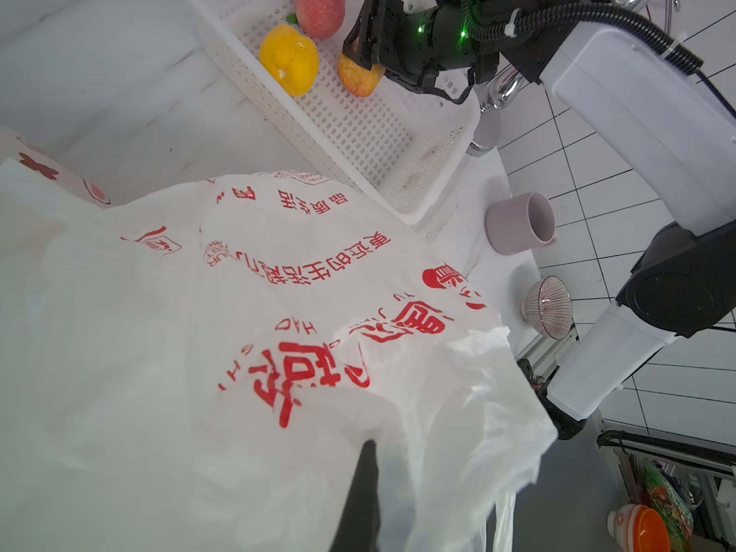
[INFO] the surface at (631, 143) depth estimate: 25.3 cm
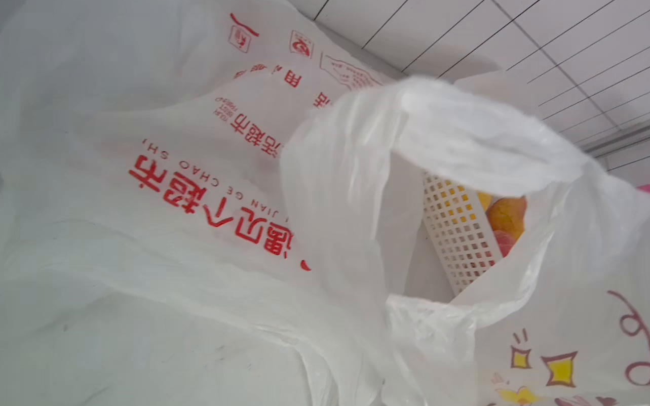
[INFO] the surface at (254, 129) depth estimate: 30.6 cm
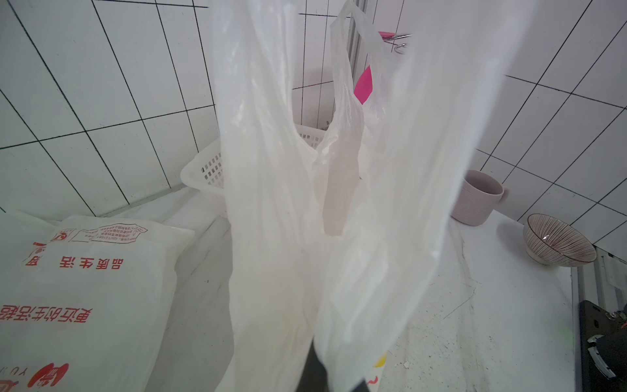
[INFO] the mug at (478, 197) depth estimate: 45.7 cm
